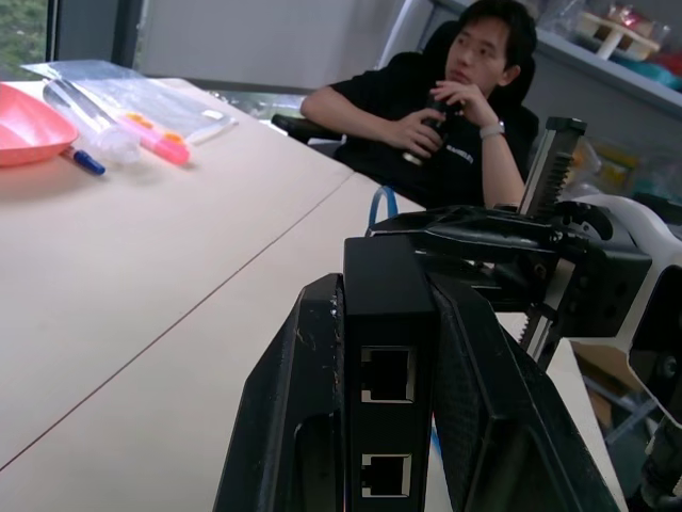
> I want to know how far the box at pixel 388,363 is from the camera. In inches, please. Format: JSON
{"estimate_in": 3.1}
> Is it the person at pixel 458,118 or the spot at pixel 457,293 that's farther from the camera? Format: JSON
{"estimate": "person at pixel 458,118"}
> What's the depth to the spot at pixel 579,27, in inches? Format: JSON
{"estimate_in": 52.7}
> Tell me the distance from the camera to the spot at pixel 481,333. In inches, please. Format: JSON
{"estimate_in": 2.7}
> How far from the camera would you say the spot at pixel 153,315 is, in inches? Format: JSON
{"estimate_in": 11.5}
> How far would I have to move to get from the spot at pixel 21,412 to the person at pixel 458,118 in a straight line, in inches? Format: JSON
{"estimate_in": 38.8}
> which is nearer, the spot at pixel 107,43 or the spot at pixel 21,412
Format: JSON
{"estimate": "spot at pixel 21,412"}
> Check whether the distance from the camera to the spot at pixel 390,272 is below 6 inches. Format: JSON
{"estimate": true}
